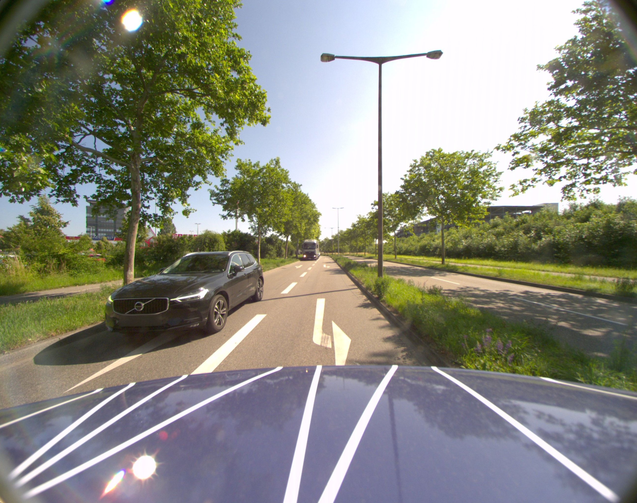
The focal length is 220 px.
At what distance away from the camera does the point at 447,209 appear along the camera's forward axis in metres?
20.0

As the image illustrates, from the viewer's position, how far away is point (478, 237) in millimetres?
38068

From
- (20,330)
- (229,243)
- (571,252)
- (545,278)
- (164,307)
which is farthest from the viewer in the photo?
(229,243)

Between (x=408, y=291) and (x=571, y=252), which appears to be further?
(x=571, y=252)

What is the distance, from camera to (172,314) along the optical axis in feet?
12.0

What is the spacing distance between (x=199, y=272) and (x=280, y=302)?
2676 millimetres

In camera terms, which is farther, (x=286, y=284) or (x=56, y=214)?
(x=56, y=214)

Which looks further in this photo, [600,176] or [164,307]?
[600,176]

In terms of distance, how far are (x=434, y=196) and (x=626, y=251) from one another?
1364cm

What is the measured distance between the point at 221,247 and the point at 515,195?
25516mm

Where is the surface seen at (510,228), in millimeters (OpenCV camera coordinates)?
(27994, -3687, 32856)

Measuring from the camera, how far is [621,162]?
9.49m

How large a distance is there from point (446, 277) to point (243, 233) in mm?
31090

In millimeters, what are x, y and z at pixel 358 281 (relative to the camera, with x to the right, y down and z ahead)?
(1794, 1251, 10331)

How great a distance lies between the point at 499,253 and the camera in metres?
29.2

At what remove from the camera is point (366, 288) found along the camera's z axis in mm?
8106

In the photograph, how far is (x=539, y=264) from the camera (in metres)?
21.2

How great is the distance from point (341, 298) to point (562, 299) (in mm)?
7979

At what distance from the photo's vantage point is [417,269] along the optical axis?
20.3 meters

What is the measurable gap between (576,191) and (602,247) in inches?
510

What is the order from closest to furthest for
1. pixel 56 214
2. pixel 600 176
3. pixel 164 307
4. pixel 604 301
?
pixel 164 307 < pixel 604 301 < pixel 600 176 < pixel 56 214

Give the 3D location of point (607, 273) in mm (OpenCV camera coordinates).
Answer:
(18066, 1209, 14026)

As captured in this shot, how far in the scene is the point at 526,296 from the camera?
8478mm
